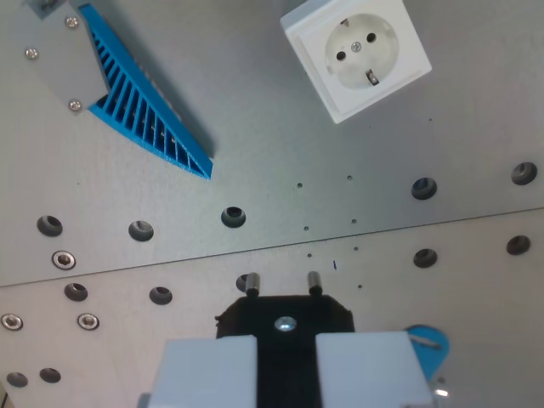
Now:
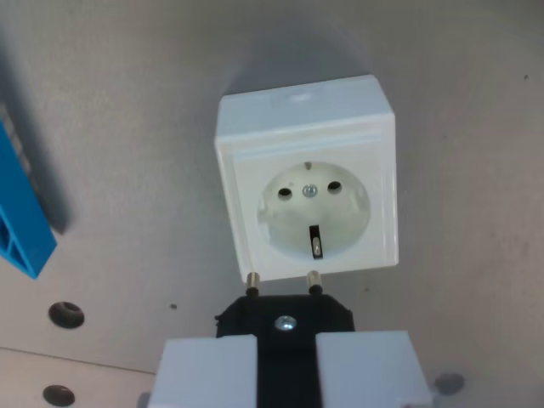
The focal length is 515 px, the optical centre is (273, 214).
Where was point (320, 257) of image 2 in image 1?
[377, 82]
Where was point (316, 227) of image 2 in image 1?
[369, 70]
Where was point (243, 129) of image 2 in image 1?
[300, 19]
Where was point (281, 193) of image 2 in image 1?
[339, 57]
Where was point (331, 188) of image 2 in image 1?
[369, 40]
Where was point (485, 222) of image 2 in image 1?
[494, 32]
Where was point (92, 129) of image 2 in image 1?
[209, 76]
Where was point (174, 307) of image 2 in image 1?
[300, 185]
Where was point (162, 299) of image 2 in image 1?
[290, 182]
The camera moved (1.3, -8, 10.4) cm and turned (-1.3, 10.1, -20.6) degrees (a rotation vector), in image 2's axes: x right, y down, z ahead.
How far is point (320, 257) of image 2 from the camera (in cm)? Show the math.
Match in image 1: (377, 82)
Lens distortion: small
Without the rotation = (377, 82) rotated by (1.3, -10.1, 20.6) degrees = (328, 102)
Disparity in y = 102 - 257 = -155 px
Pixels from centre = 102 - 214 = -112 px
Depth = (focal length * move down - pixels from centre * move ahead) / disparity = (515 * (-8) - (-112) * 10.4) / (-155) = (-4120 - (-1164.8)) / (-155) = -2955.2 / (-155) = 19.1 cm
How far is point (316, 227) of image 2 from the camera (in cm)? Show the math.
Match in image 1: (369, 70)
Lens distortion: small
Without the rotation = (369, 70) rotated by (1.3, -10.1, 20.6) degrees = (325, 88)
Disparity in y = 88 - 227 = -139 px
Pixels from centre = 88 - 214 = -126 px
Depth = (focal length * move down - pixels from centre * move ahead) / disparity = (515 * (-8) - (-126) * 10.4) / (-139) = (-4120 - (-1310.4)) / (-139) = -2809.6 / (-139) = 20.2 cm
